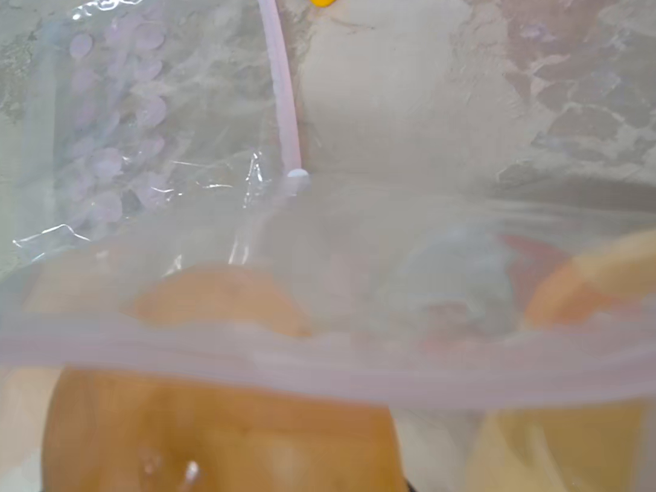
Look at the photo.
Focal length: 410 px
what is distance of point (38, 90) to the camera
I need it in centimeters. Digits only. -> 35.4
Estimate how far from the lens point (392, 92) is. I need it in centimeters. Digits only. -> 29.2
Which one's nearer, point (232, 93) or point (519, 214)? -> point (519, 214)
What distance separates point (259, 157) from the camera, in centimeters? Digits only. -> 29.1
